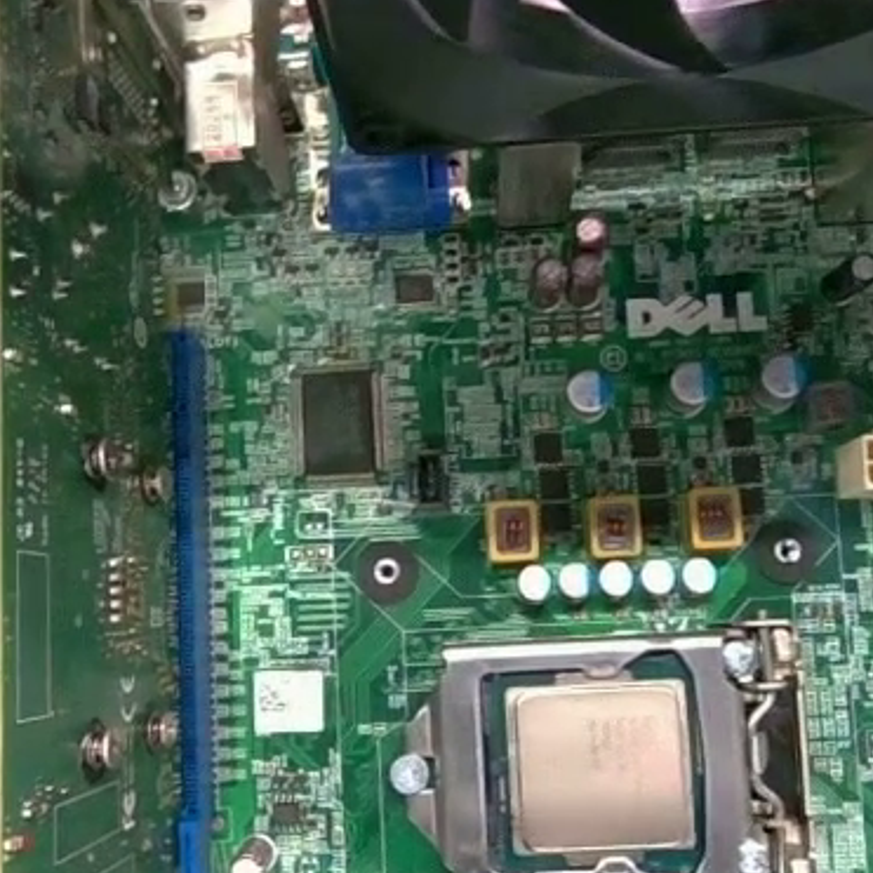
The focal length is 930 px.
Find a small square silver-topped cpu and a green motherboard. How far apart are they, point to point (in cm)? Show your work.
Small square silver-topped cpu: at (601, 768), depth ≈ 16.7 cm
Green motherboard: at (457, 321), depth ≈ 18.2 cm
Offset in the image plane ≈ 8.7 cm
Depth offset = 18.2 - 16.7 = 1.5 cm
Straight-line distance = √(offset in the image plane² + depth offset²) = √(8.7² + 1.5²) = 8.8 cm
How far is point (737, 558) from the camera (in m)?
0.174
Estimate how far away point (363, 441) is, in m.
0.179
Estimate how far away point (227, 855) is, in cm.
17.5
